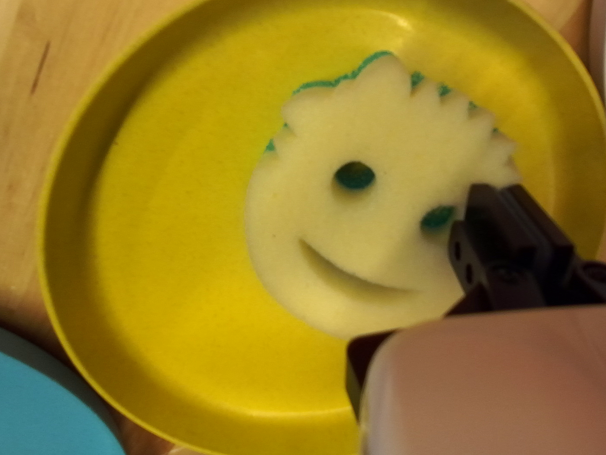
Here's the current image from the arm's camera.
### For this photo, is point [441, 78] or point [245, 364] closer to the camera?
point [441, 78]

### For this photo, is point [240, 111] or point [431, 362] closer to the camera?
point [431, 362]

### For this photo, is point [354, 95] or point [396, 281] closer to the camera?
point [354, 95]

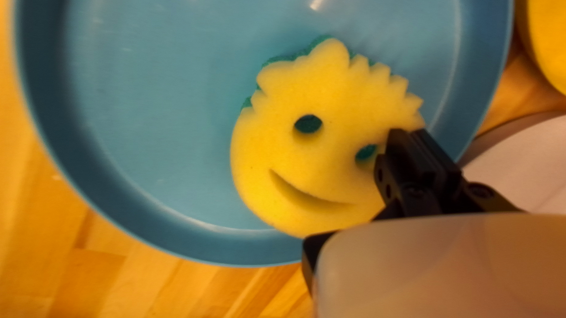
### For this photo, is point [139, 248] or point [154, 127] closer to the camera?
point [154, 127]

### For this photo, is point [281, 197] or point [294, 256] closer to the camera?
point [281, 197]

